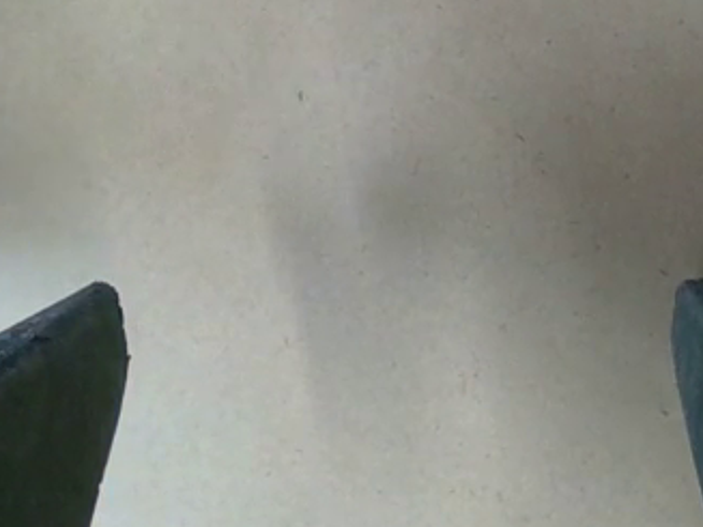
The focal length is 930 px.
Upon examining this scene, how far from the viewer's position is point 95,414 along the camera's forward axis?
0.138 metres

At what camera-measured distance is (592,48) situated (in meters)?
0.150

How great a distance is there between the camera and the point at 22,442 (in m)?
0.114

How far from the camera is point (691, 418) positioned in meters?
0.137

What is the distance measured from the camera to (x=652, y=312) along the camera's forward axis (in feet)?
0.500

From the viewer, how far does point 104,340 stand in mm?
141

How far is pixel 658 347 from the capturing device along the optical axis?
0.501ft

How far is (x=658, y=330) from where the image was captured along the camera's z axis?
152mm
